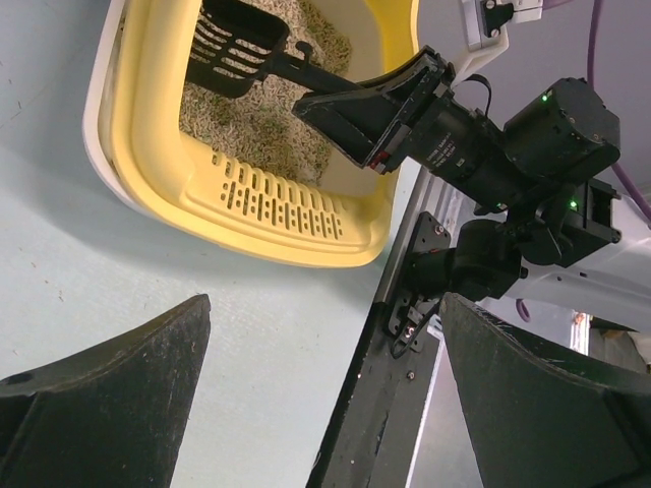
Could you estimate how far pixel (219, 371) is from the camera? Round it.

0.36 meters.

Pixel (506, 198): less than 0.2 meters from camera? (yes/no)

No.

